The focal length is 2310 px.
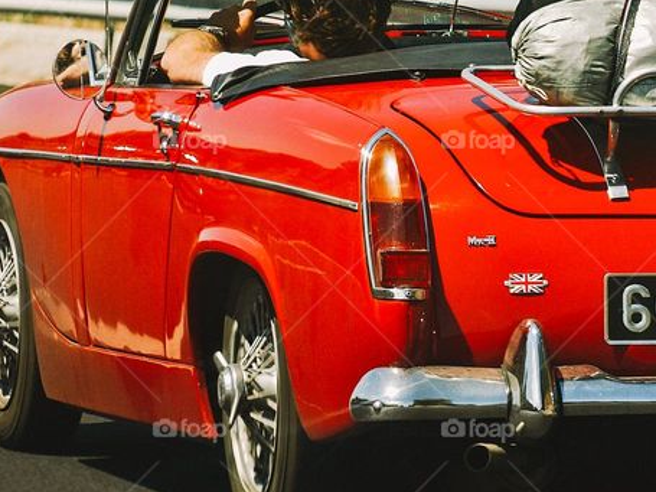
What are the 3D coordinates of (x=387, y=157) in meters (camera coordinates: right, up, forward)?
(0.13, 0.20, 5.14)

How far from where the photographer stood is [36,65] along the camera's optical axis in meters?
20.0

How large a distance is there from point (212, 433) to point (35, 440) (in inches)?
48.9

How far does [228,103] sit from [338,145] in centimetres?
68

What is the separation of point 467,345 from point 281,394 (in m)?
0.59

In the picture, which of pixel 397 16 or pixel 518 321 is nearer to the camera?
pixel 518 321

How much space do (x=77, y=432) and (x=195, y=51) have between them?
156cm

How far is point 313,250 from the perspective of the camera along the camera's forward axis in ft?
17.3

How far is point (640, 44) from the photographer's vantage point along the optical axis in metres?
5.16

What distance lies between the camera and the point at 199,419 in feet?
19.9

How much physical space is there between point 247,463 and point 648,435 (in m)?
1.20

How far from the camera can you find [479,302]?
16.7 feet

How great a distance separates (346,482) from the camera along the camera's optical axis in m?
5.60

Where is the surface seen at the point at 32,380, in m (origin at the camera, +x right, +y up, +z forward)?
(-0.89, -0.41, 7.04)

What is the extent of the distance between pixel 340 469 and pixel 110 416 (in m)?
1.22

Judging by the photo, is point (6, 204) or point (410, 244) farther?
point (6, 204)

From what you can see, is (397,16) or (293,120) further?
(397,16)

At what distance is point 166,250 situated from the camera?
6.06 metres

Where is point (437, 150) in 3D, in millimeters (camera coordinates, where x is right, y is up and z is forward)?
(246, 214, 5176)

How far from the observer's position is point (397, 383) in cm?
505

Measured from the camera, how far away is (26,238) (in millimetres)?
7042
